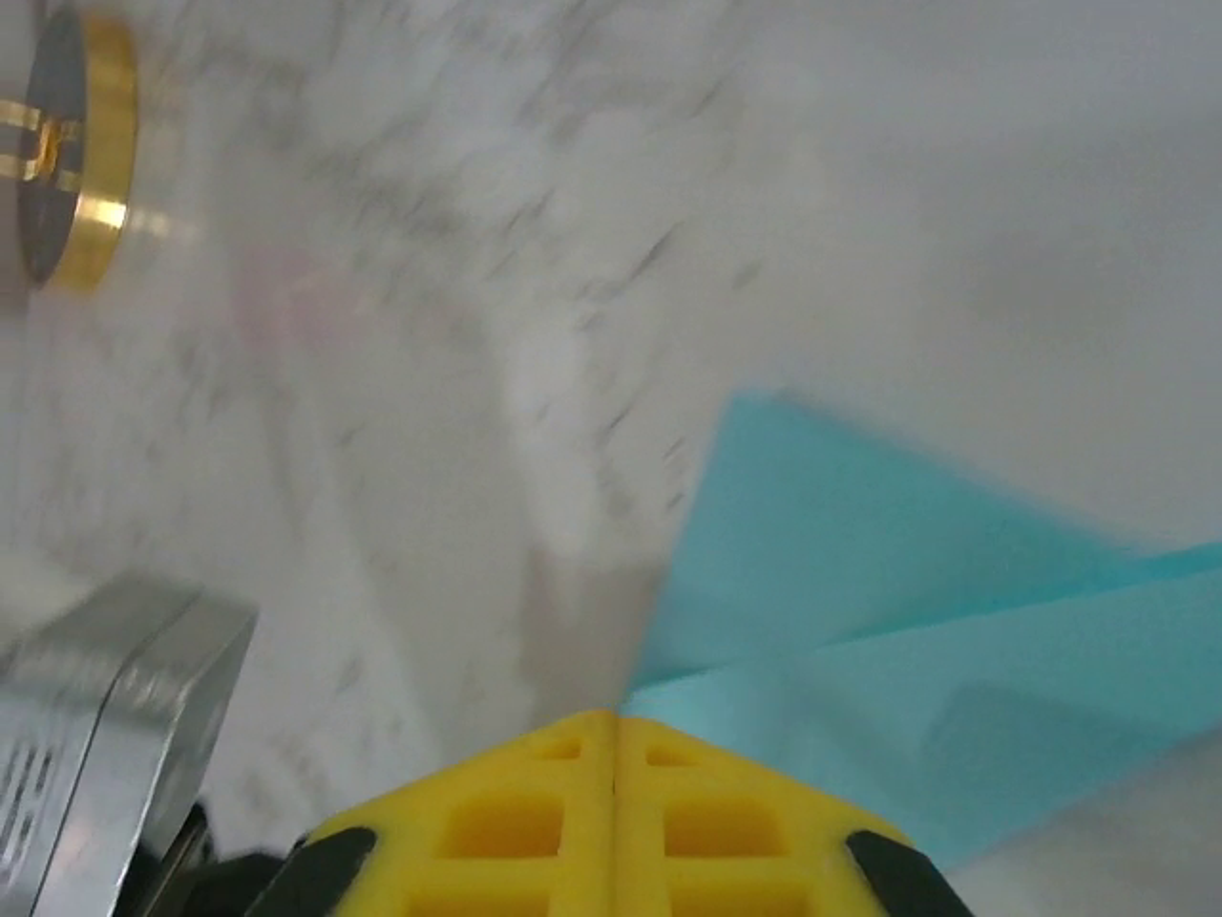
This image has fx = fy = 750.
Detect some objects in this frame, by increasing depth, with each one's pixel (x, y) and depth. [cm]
1. light blue napkin: [879, 627], 12.0 cm
2. gold round metal base: [83, 88], 36.7 cm

